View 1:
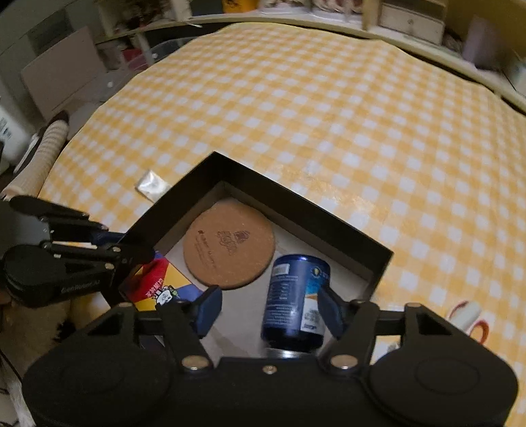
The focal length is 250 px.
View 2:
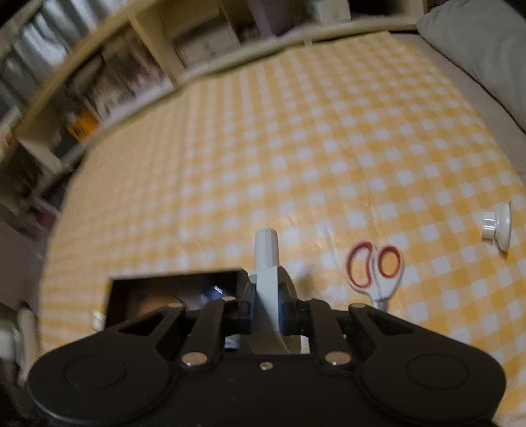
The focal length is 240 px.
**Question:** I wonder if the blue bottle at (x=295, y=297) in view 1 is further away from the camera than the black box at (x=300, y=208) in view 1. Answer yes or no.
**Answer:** no

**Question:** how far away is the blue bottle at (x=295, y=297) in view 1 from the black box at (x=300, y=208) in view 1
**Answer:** about 3.6 in

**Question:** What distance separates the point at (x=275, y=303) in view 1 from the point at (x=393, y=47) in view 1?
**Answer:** about 23.0 in

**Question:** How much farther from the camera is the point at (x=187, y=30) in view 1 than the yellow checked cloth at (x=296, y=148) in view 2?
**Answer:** 16.4 in

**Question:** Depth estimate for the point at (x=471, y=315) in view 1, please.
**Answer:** about 6.6 in

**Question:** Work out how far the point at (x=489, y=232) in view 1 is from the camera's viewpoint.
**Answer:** about 8.8 in

